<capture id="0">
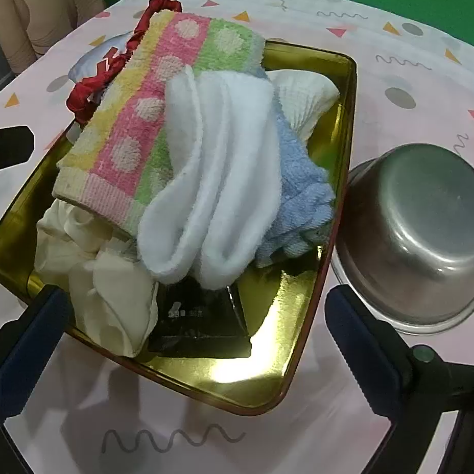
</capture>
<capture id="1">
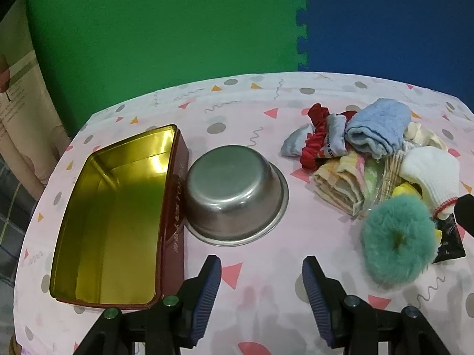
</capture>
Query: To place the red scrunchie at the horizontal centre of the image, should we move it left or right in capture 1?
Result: Left
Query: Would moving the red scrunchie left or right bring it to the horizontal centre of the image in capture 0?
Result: Right
